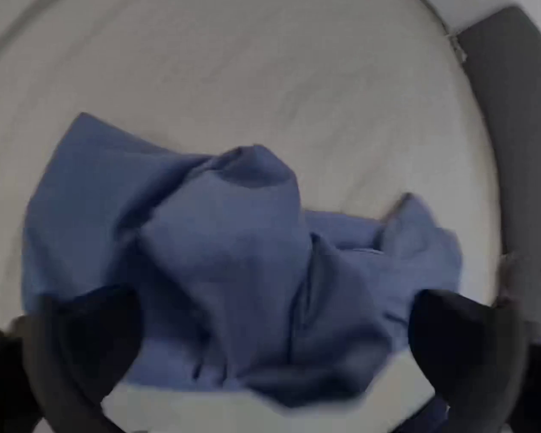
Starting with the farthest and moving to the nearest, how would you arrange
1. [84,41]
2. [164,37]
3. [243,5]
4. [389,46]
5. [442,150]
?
[442,150] → [389,46] → [243,5] → [164,37] → [84,41]

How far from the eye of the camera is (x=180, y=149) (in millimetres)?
139

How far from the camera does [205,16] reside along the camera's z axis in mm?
150

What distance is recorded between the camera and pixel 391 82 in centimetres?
29.2

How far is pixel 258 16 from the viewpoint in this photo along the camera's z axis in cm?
17.7

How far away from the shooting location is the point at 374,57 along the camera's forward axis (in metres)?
0.28

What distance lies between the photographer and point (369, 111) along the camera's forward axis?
248 millimetres

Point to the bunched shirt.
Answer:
(221, 244)

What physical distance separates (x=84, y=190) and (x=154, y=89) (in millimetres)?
78

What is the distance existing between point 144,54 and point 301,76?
5.48 inches

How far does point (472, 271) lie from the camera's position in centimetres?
43.2

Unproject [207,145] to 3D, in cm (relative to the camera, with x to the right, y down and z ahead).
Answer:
(-4.1, -4.5, 15.0)

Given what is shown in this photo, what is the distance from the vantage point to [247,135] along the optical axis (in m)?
0.17

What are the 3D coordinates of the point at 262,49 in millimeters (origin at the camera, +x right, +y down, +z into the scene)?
(-8, -143, 177)

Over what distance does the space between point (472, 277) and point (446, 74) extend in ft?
1.90

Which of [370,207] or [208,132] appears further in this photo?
[370,207]

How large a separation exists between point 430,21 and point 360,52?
34.18 inches

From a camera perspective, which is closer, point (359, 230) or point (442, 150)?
point (359, 230)
